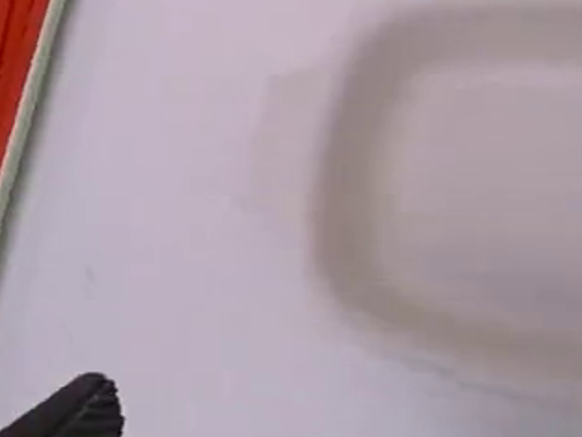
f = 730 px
What's the range from the camera to the spot at pixel x=235, y=238? Depth: 32.7 cm.
50 cm — is the spot at pixel x=423, y=408 closer than that to the camera? True or false? true
dist the spot at pixel x=421, y=43 to the spot at pixel x=93, y=322? They're about 19.0 cm apart.
Roughly how far is the spot at pixel x=235, y=238 from the spot at pixel x=395, y=32 in the actual scene? The distance is about 11.4 cm.
